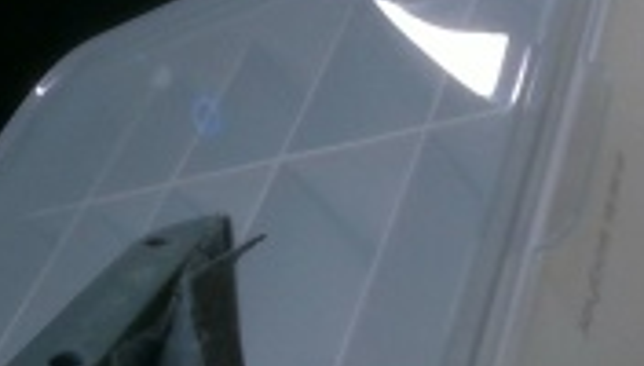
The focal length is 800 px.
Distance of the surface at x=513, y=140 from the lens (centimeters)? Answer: That's 16.3cm.
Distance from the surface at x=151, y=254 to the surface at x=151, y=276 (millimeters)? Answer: Approximately 6mm.
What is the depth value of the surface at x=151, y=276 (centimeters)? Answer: Its depth is about 8.5cm.
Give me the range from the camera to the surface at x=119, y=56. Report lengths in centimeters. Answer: Maybe 40.2cm.
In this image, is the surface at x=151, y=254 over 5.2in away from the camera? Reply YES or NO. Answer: NO
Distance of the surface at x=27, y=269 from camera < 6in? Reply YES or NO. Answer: NO
